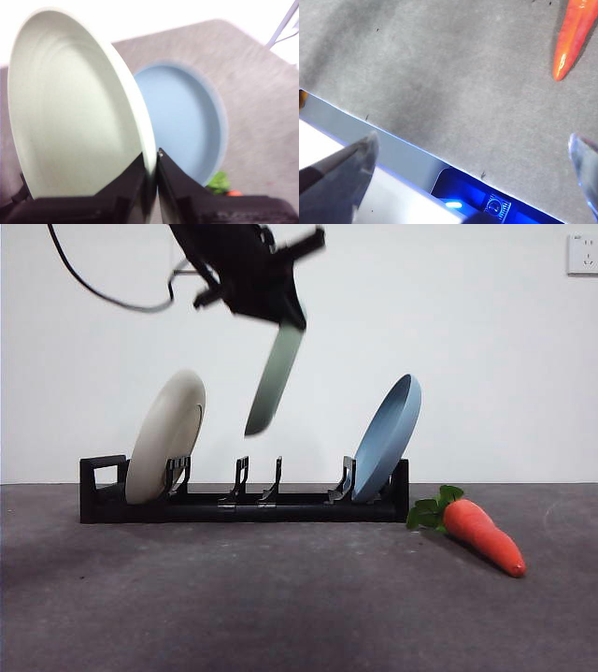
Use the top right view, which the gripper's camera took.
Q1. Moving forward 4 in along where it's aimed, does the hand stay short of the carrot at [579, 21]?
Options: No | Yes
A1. Yes

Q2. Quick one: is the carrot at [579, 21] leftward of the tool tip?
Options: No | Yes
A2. No

